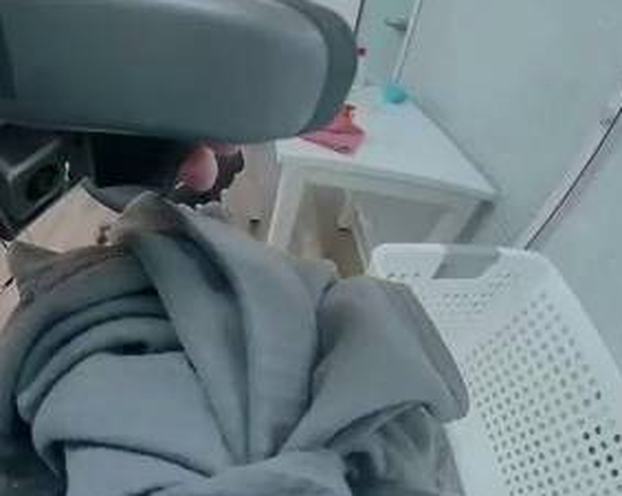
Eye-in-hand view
[request] How far away from the viewer does the small white desk @ column 376, row 178 sit? Tell me briefly.
[reply] Maybe 859mm.
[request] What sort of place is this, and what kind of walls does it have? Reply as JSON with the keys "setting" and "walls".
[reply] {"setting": "indoor room", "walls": "plain and pale"}
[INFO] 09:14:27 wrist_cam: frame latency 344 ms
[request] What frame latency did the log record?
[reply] The log recorded a frame latency of 344 ms.
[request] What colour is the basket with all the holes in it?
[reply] White
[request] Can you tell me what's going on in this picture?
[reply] A bundle of grey fabric fills the foreground beneath a dark rounded piece of equipment, with a white perforated basket to the right and a white table behind.
[request] Please report the distance between the lens and the spot at column 89, row 200. Tell me briefly.
[reply] The camera is 1570mm from the spot at column 89, row 200.
[request] What's the z-distance of the spot at column 438, row 187 from the camera? Tell me briefly.
[reply] Depth: 909mm.
